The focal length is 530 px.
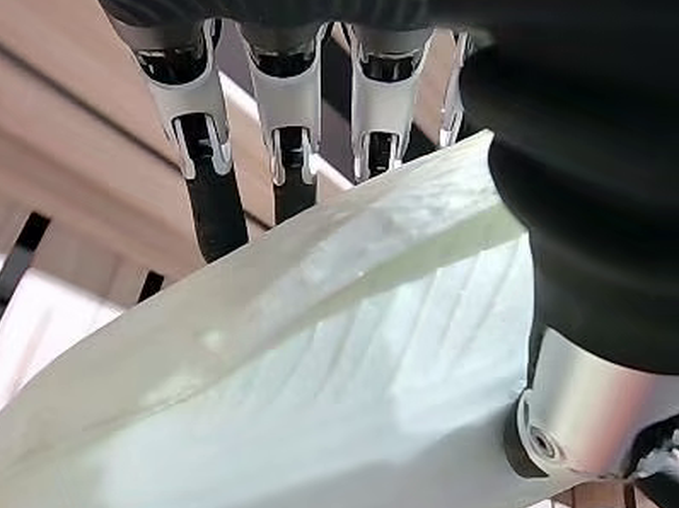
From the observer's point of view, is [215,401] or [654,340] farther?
[215,401]

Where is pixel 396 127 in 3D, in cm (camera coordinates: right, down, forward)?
(1.8, -3.9, 17.0)

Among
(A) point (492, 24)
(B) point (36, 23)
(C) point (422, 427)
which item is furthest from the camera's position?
(B) point (36, 23)

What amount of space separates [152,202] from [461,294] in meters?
0.325

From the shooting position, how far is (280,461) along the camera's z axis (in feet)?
0.389

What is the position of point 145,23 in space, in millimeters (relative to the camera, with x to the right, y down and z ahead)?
(-37, -44, 108)

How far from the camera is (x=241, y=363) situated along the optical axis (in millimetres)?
122

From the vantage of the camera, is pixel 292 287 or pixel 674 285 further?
pixel 292 287

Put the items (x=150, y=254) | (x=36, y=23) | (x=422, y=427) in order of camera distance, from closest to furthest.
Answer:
(x=422, y=427) → (x=36, y=23) → (x=150, y=254)

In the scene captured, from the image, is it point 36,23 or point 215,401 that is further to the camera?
point 36,23

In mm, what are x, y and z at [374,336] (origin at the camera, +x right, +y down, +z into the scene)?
(8, 19, 121)

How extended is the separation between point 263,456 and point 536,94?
9.6cm

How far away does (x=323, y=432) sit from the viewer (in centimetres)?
11.8

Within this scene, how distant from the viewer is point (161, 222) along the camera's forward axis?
1.353 feet

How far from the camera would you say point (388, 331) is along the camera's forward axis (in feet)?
0.396

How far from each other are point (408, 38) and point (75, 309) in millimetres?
325

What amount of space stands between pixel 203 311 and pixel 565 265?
0.286 ft

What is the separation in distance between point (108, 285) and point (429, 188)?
333mm

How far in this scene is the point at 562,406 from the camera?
0.091 metres

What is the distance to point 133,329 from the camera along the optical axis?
0.137 metres

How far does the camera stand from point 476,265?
12.0 centimetres

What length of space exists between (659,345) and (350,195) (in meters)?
0.086

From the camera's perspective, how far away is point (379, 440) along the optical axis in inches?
4.62
